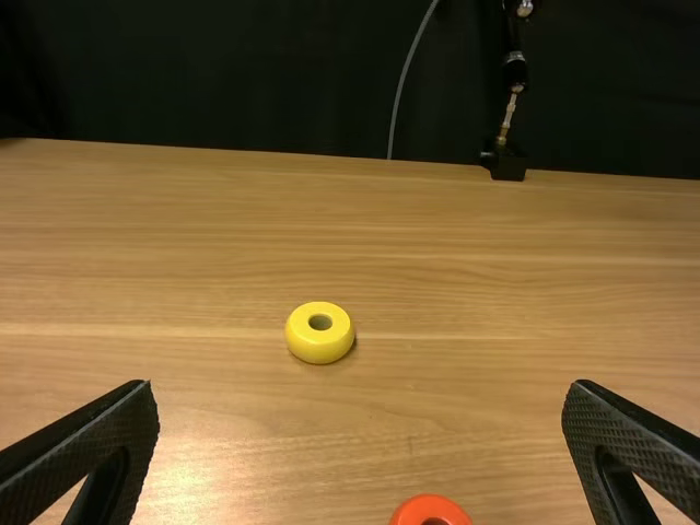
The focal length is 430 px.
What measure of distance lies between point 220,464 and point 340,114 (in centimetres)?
53.2

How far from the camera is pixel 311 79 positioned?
614 mm

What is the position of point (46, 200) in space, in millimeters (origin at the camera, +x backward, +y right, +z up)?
(-435, -316, 61)

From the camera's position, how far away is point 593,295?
384 millimetres

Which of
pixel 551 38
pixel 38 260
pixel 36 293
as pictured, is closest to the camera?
pixel 36 293

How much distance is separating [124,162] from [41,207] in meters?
0.127

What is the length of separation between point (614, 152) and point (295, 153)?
1.780ft

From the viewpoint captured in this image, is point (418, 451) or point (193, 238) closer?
point (418, 451)

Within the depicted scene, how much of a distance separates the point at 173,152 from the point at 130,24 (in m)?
0.181

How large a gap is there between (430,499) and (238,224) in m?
0.311

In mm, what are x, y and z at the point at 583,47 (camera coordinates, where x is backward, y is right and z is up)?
(-640, 347, 322)

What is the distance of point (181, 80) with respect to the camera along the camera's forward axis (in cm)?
60.5

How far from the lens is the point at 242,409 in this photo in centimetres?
25.6

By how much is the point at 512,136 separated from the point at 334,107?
0.977 feet

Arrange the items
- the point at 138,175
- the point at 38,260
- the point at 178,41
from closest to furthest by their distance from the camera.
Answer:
the point at 38,260 < the point at 138,175 < the point at 178,41

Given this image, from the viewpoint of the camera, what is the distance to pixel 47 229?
39.3 cm

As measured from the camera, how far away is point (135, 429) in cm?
7.3

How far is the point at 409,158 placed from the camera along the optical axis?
2.227 ft

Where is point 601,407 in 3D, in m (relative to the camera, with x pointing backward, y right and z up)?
(-0.071, 0.042, -0.025)

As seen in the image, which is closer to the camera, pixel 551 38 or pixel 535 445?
pixel 535 445

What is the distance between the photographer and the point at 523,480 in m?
0.234

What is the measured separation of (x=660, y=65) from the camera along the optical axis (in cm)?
65.7

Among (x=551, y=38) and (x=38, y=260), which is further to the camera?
(x=551, y=38)
